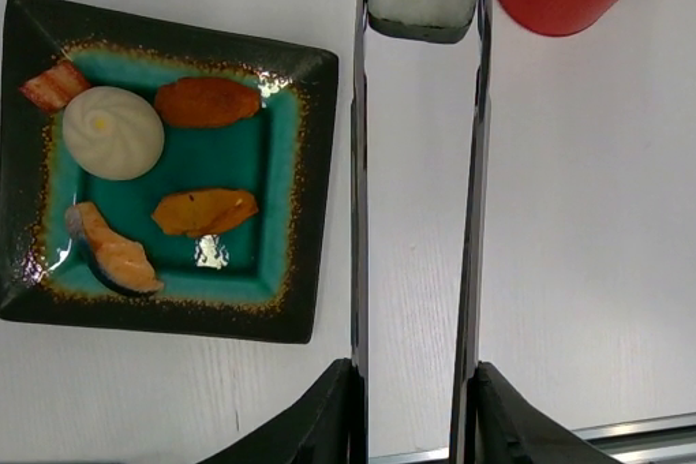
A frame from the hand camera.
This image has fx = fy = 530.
the food @ x=194, y=101 max extent (inches) = 2.7
the food @ x=194, y=101 measured width (inches) = 1.3
